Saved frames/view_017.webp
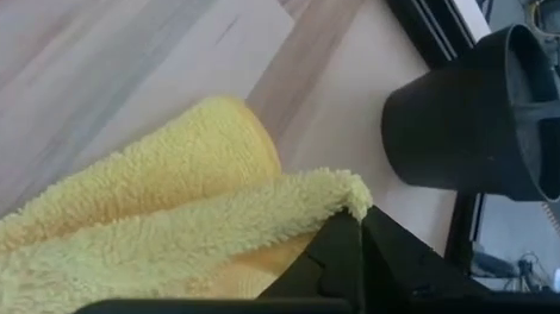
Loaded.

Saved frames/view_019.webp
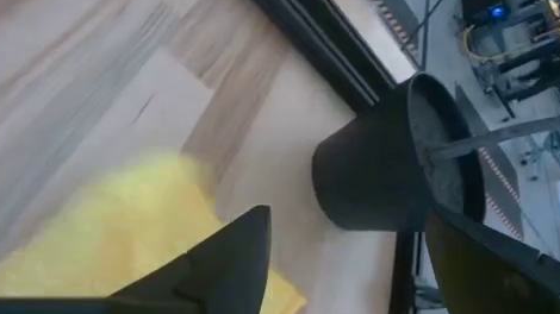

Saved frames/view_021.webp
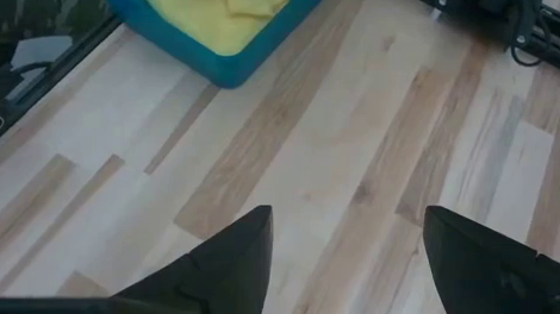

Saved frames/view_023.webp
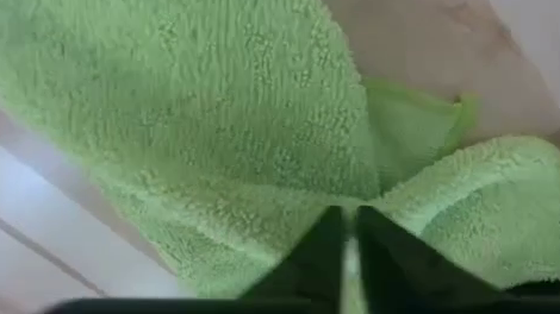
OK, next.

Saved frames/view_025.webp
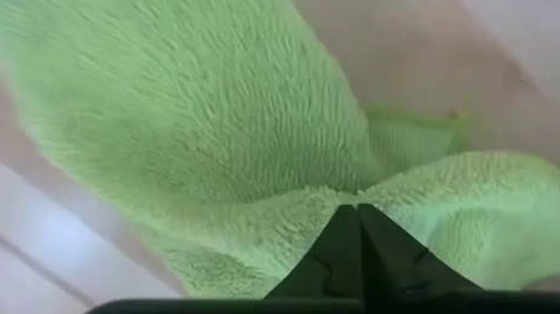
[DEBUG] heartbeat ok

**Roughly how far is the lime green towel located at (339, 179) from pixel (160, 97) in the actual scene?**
They're about 7.5 centimetres apart.

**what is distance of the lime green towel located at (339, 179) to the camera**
Roughly 14.5 centimetres from the viewpoint.

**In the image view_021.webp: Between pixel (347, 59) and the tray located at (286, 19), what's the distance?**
Around 8.7 centimetres, point to point.

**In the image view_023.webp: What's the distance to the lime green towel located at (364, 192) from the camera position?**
Its depth is about 12.8 centimetres.

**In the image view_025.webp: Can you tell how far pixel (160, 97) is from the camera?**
About 14.9 centimetres.

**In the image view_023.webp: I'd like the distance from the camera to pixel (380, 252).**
7.5 centimetres, roughly.

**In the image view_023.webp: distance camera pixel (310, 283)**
The depth is 6.2 centimetres.

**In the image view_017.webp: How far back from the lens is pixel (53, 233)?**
It's roughly 13.6 centimetres from the lens.

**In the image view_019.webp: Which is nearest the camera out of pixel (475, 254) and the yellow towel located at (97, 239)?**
Should be pixel (475, 254).

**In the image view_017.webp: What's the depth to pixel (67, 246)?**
It's 13.3 centimetres away.

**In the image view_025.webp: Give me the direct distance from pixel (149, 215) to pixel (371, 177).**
It comes to 8.7 centimetres.

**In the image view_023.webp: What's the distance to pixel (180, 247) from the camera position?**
About 14.2 centimetres from the camera.

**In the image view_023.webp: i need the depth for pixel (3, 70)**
I'd say 10.9 centimetres.

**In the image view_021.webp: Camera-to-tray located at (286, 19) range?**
That's 41.4 centimetres.

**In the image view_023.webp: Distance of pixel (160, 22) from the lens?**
It's about 10.7 centimetres away.

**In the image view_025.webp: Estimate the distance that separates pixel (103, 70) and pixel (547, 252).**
Looks like 18.4 centimetres.

